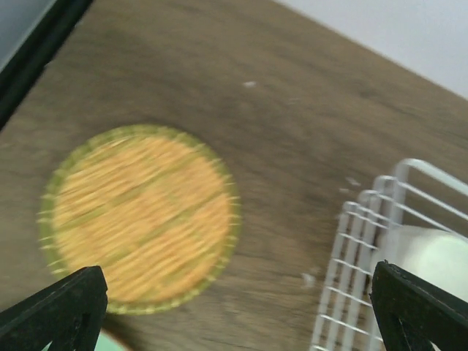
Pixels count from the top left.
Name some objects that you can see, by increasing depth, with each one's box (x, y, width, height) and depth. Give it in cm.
1. round woven placemat: [39, 125, 201, 189], 28.4 cm
2. white wire dish rack: [310, 159, 158, 192], 39.4 cm

